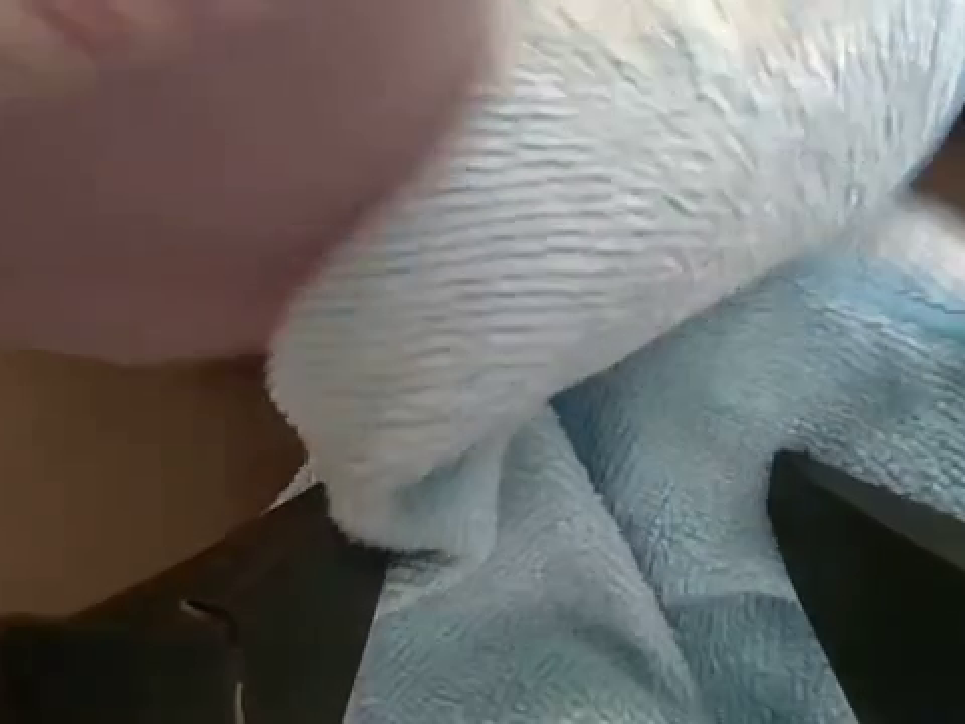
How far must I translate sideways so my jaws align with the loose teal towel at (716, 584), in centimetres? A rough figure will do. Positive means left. -2
